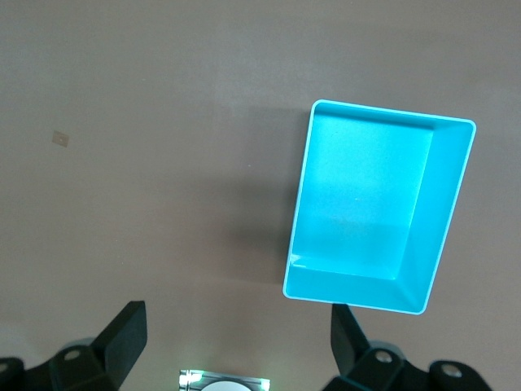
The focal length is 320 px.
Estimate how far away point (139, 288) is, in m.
0.642
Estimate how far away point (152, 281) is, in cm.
63.7
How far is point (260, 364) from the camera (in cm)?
67.6
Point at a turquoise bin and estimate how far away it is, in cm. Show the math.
Pixel: (383, 175)
Opposite edges: (298, 195), (450, 220)
Apparent size = sqrt((450 - 298)^2 + (220 - 195)^2) = 154 px
Actual size ≈ 25.1 cm
Depth = focal length * actual size / apparent size = 320 * 25.1 / 154 = 52.2 cm
